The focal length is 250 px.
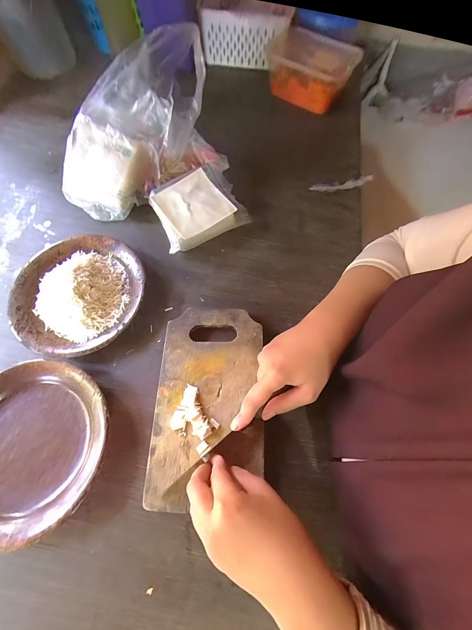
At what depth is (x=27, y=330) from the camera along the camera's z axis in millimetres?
340

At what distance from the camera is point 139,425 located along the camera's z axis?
12.54 inches

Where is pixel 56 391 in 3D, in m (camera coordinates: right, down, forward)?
(-0.228, 0.097, 0.320)

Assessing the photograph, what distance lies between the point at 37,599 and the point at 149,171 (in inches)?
22.08

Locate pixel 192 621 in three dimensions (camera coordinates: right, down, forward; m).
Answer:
(-0.043, 0.305, 0.251)

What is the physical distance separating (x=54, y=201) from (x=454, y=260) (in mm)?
606

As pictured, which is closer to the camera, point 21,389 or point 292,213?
point 21,389

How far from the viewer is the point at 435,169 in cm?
80.5

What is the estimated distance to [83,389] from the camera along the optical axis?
0.317 meters

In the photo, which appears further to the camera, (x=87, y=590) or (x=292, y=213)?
(x=292, y=213)

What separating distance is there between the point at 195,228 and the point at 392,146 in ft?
2.298

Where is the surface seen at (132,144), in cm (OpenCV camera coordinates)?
(-16.2, -26.7, 39.3)

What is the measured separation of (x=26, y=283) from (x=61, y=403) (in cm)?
18.7

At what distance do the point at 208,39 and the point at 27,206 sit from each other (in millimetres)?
563

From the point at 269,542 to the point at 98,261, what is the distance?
0.395 metres

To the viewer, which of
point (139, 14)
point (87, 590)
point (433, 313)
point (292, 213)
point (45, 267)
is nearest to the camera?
point (433, 313)

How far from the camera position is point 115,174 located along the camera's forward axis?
15.66 inches

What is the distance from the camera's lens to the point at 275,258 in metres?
0.412

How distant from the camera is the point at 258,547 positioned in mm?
190

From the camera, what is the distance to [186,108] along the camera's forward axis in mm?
393

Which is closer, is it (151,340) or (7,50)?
(151,340)

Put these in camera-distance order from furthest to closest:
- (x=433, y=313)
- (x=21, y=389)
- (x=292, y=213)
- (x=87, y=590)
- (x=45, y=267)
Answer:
(x=292, y=213) → (x=45, y=267) → (x=21, y=389) → (x=87, y=590) → (x=433, y=313)

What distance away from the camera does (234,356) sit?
329mm
